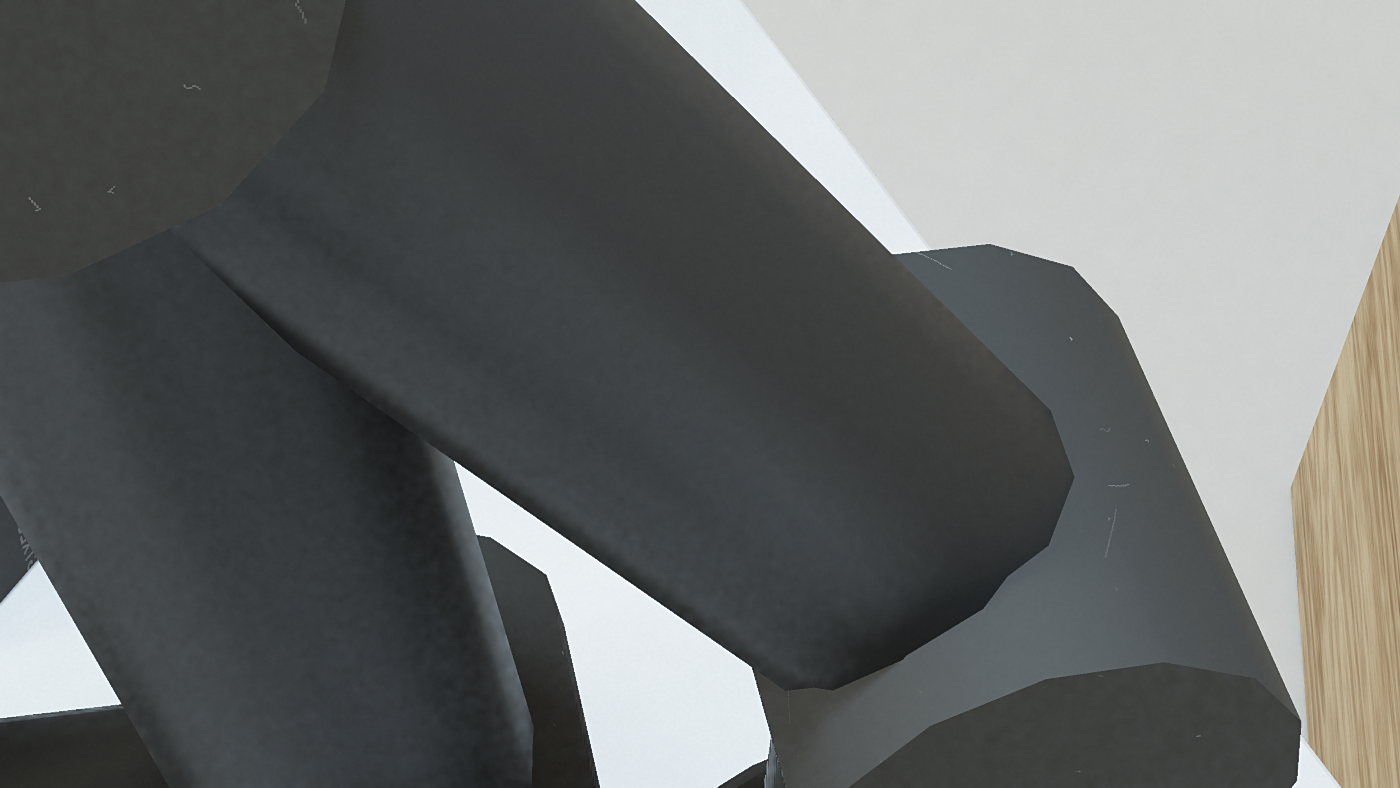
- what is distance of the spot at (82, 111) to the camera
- 19.5 cm
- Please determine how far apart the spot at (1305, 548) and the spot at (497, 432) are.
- 119.7 cm
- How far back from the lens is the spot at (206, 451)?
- 25.3 cm
